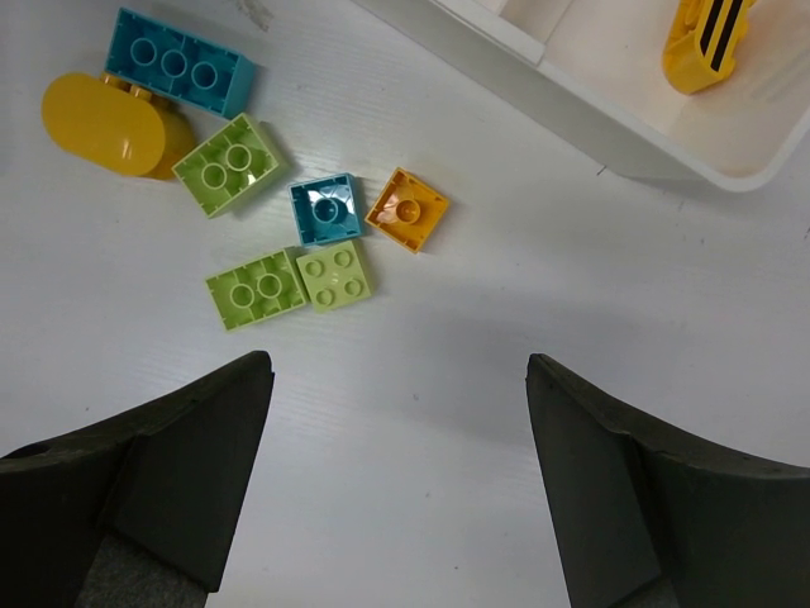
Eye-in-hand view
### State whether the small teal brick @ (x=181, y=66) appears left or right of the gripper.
left

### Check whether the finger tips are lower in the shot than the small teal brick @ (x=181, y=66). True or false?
true

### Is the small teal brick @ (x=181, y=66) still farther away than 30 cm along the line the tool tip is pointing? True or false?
false

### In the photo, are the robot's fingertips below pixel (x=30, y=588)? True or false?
false

